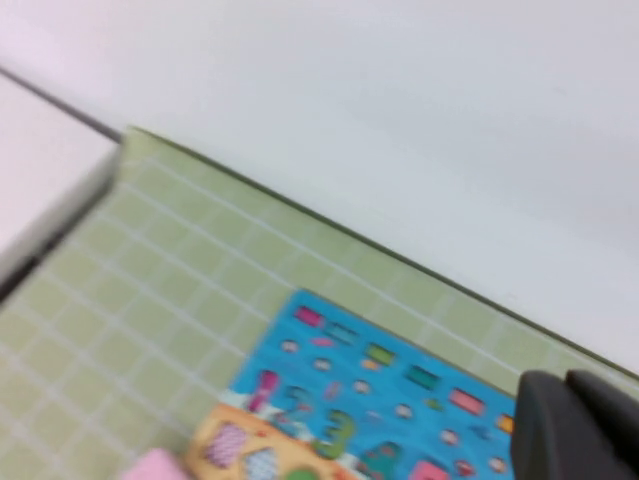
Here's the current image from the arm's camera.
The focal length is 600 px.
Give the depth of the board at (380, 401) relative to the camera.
~18.6 in
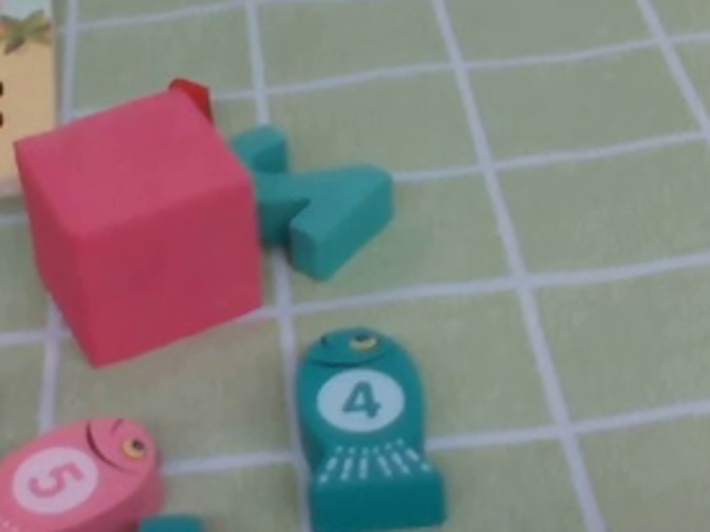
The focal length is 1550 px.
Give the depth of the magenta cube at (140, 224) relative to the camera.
~11.5 in
